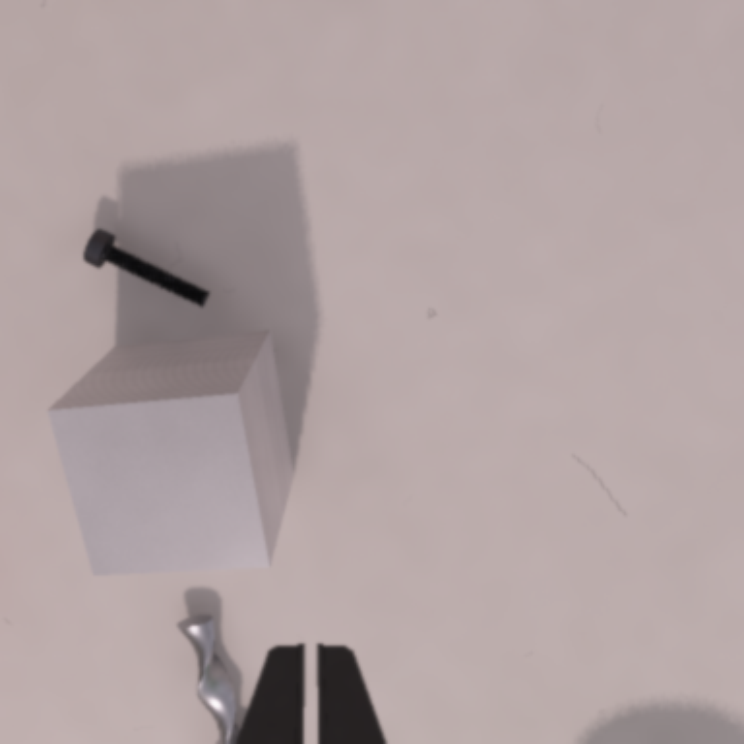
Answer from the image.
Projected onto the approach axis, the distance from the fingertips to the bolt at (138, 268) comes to 10.6 cm.
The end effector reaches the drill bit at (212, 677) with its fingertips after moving 2.9 cm left, 9.6 cm down and 10.7 cm forward.
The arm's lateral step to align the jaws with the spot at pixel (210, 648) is 3.0 cm left.
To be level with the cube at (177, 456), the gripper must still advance 6.8 cm.
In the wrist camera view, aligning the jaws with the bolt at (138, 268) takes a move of 4.4 cm left and 3.2 cm up.
